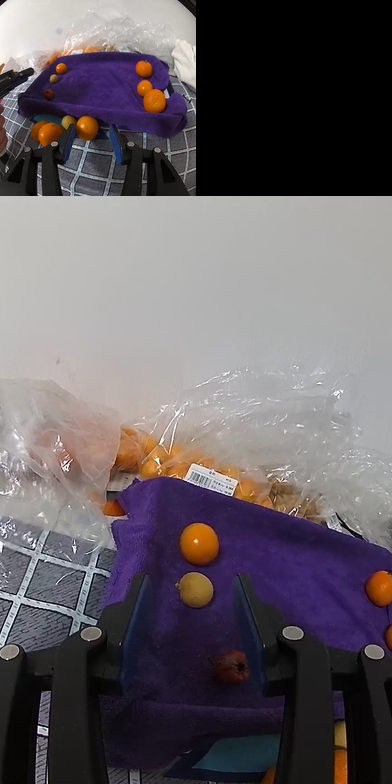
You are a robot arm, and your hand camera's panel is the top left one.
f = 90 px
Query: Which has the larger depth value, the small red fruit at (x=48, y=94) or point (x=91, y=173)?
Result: The small red fruit at (x=48, y=94), by depth.
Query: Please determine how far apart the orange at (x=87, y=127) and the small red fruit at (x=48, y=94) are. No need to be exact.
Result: Roughly 13 centimetres.
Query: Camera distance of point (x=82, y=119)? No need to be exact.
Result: It's roughly 12 centimetres from the lens.
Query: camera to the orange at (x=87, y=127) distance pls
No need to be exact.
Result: I'd estimate 11 centimetres.
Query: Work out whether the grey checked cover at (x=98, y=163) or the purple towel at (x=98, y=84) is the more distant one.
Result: I'd go with the purple towel.
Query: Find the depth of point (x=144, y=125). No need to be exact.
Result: Roughly 11 centimetres from the viewpoint.
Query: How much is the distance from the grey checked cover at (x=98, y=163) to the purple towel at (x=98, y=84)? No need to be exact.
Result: Roughly 16 centimetres in a straight line.
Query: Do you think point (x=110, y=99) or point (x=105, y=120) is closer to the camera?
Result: point (x=105, y=120)
